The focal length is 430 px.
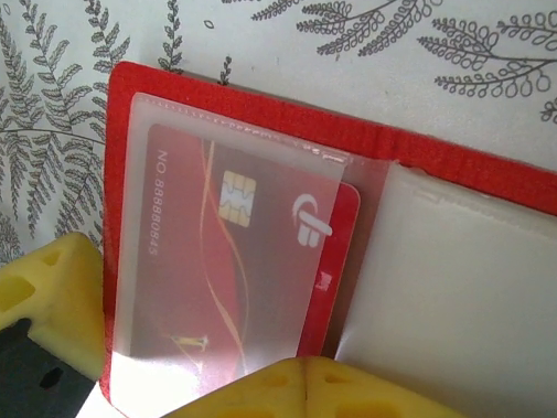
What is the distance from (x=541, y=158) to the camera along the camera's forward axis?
0.224 ft

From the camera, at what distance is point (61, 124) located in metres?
0.147

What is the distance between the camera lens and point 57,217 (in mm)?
158

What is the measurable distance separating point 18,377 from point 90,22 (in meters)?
0.099

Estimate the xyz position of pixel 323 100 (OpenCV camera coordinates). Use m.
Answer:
(0.009, -0.023, 0.090)

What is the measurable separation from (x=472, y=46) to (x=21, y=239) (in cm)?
17.6

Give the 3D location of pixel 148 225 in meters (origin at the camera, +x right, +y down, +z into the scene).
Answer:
(-0.034, 0.004, 0.116)

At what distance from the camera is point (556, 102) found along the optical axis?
0.066 meters

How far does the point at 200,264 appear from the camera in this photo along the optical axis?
0.109 meters

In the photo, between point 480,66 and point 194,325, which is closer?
point 480,66

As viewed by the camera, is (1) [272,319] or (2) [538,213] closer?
(2) [538,213]

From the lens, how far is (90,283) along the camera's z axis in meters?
0.128

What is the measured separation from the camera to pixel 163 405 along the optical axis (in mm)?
128

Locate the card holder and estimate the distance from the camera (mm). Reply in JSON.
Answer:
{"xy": [473, 165], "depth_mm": 73}

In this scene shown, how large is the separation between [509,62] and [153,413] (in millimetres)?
131

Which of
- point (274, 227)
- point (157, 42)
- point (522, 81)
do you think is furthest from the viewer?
point (157, 42)

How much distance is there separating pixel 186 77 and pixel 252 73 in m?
0.015

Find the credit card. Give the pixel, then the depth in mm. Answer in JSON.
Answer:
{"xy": [221, 270], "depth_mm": 106}

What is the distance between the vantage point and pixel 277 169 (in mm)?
91
